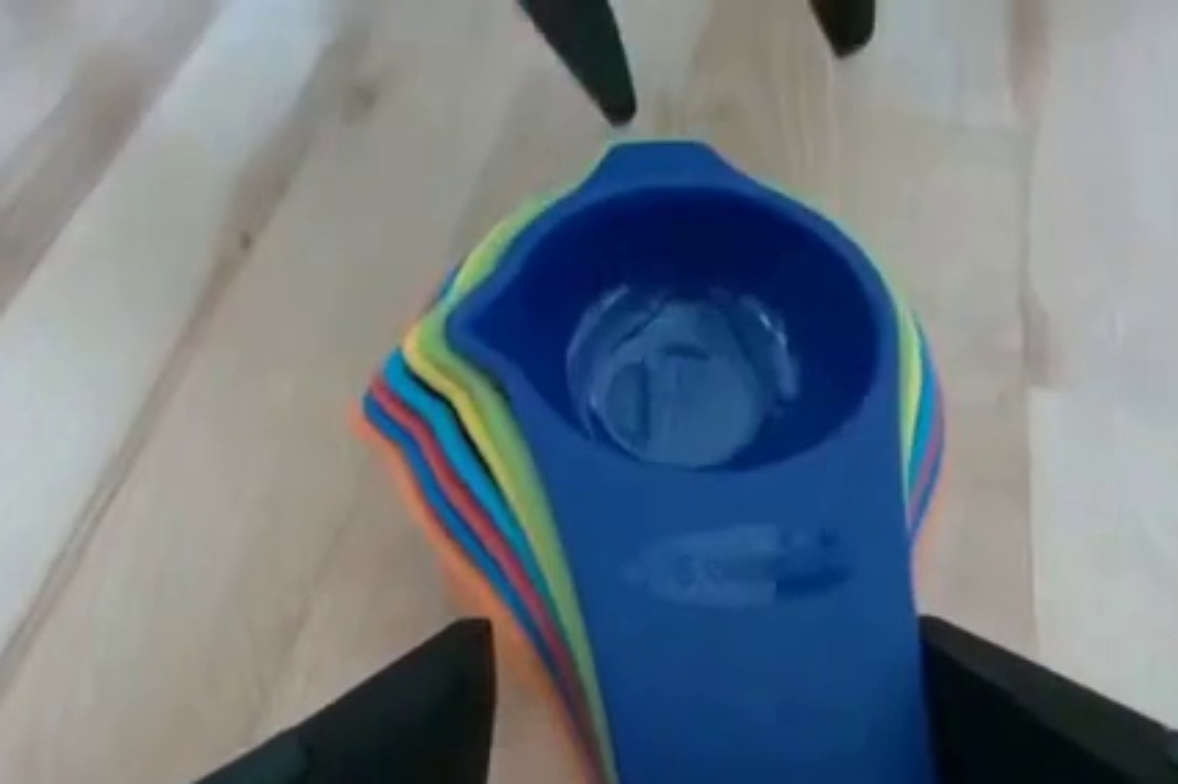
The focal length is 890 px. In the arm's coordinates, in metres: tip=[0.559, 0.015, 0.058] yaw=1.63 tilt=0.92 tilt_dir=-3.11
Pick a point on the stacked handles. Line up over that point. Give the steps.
Stacked handles: at (766, 744)
Going straight down, the gripper lands at: (688, 653)
Offset right in the picture ≈ 0.005 m
Offset up in the picture ≈ -0.016 m
Picture right, in the arm's axes = (cos(yaw), sin(yaw)) = (cos(1.63), sin(1.63)) = (-0.059, 0.998)
Picture up, in the arm's axes = (-sin(yaw), cos(yaw)) = (-0.998, -0.059)
Move = offset right * picture right + offset up * picture up = 0.005 * (-0.059, 0.998) + (-0.016) * (-0.998, -0.059) = (0.016, 0.006) m
Goal = tip + move = (0.559, 0.015) + (0.016, 0.006) = (0.575, 0.021) m
Length of the move = sqrt(0.016^2 + 0.006^2) = 0.017 m
Already lined up (within 0.02 m)? 0.017 < 0.02, so yes
